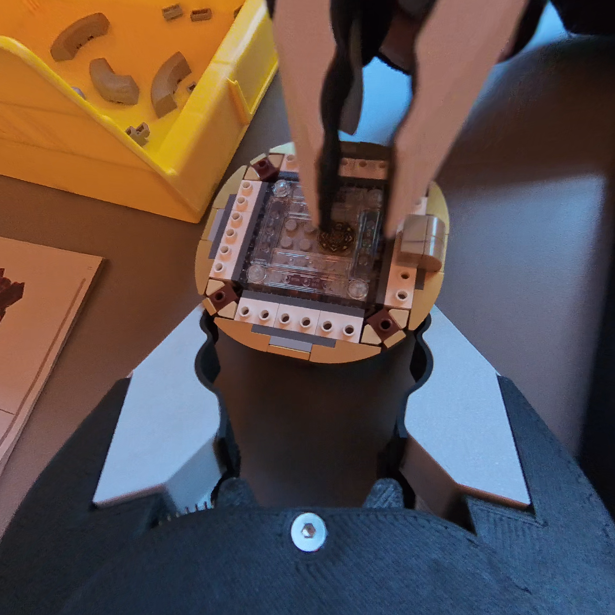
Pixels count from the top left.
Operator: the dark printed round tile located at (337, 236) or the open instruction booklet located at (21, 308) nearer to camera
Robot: Between the open instruction booklet located at (21, 308) and the dark printed round tile located at (337, 236), the nearer to the camera turns out to be the dark printed round tile.
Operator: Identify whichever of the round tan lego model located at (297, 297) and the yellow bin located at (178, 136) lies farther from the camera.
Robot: As for the round tan lego model located at (297, 297) and the yellow bin located at (178, 136), the farther away is the yellow bin.
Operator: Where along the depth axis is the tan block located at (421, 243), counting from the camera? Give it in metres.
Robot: The tan block located at (421, 243) has a depth from the camera of 0.102 m.
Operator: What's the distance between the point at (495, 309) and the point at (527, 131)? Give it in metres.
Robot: Going straight from the point at (495, 309) to the point at (527, 131) covers 0.114 m.
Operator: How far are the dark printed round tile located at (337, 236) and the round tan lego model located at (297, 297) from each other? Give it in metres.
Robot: Going straight from the dark printed round tile located at (337, 236) to the round tan lego model located at (297, 297) covers 0.028 m.
